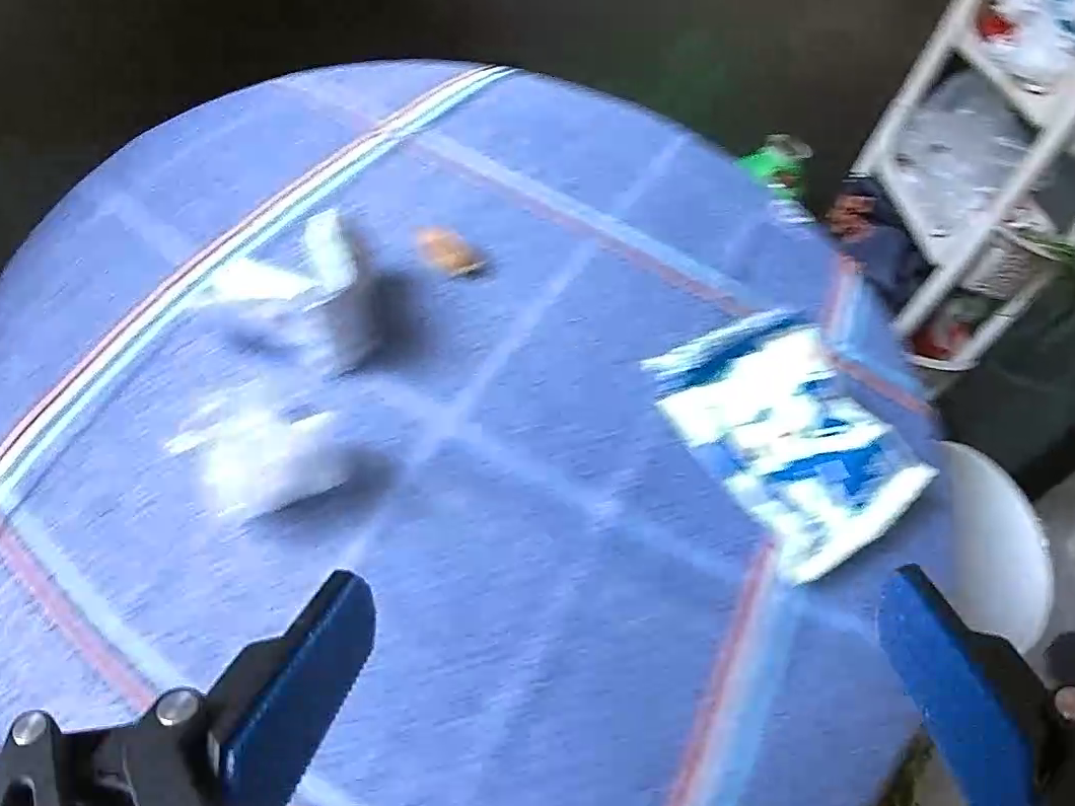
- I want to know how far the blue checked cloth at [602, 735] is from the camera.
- Roughly 0.203 meters from the viewpoint.
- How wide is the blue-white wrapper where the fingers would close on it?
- Maybe 0.073 meters.
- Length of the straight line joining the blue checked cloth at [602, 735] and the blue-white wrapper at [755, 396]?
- It's about 0.162 meters.
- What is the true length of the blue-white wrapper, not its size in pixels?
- It's 0.123 meters long.
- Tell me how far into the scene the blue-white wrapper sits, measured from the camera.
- Its depth is about 0.284 meters.
